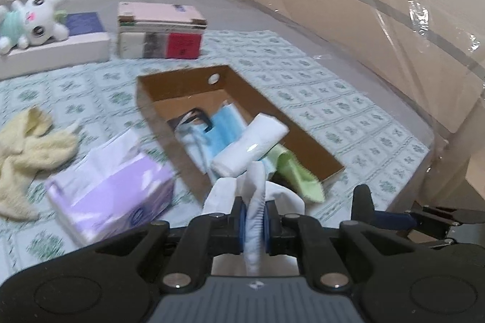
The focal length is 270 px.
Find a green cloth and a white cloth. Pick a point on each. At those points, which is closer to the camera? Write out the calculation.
Green cloth: pixel (298, 176), depth: about 35.3 cm
White cloth: pixel (254, 198), depth: about 12.8 cm
Comparison: 12.8 < 35.3
Closer to the camera: white cloth
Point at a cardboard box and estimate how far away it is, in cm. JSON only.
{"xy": [304, 149], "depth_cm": 47.0}
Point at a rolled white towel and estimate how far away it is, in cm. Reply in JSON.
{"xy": [250, 144], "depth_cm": 37.9}
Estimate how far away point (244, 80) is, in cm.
54.5
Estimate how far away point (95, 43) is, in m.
0.516
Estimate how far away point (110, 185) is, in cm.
25.4
